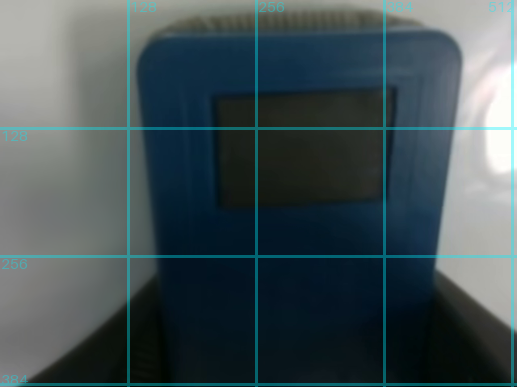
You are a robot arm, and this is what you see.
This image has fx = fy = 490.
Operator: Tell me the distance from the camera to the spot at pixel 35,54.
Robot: about 0.123 m
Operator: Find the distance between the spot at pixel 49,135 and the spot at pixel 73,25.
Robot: about 0.029 m
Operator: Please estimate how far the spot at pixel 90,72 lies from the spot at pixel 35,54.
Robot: about 0.014 m
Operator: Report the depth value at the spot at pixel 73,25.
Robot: about 0.122 m
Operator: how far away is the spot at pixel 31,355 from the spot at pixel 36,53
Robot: about 0.090 m
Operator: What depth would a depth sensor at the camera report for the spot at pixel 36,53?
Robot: about 0.123 m
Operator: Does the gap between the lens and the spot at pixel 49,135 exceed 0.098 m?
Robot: yes
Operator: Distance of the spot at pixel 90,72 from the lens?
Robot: about 0.126 m
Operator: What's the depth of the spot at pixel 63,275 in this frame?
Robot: about 0.144 m
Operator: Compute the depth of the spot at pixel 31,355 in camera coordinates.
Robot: about 0.152 m
